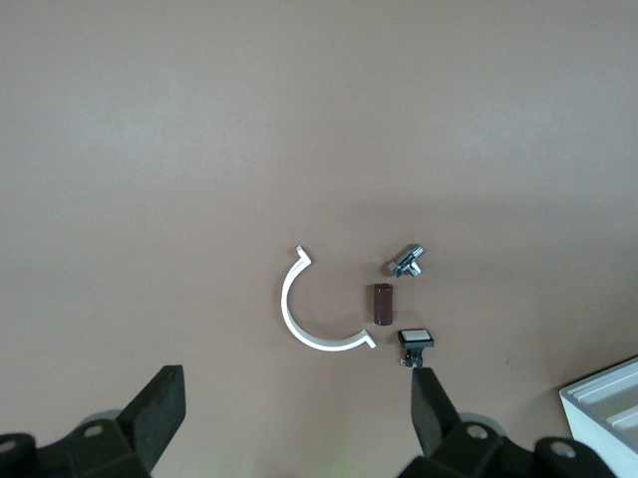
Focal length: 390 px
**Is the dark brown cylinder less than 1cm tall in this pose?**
No

